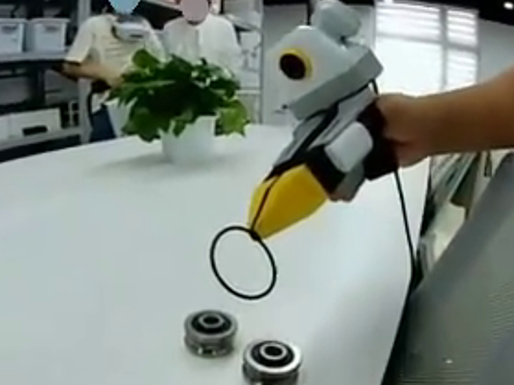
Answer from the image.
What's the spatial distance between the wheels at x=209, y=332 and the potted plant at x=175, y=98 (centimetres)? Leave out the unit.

75.8

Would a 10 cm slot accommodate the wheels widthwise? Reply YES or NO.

YES

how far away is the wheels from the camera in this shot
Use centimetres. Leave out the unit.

29.3

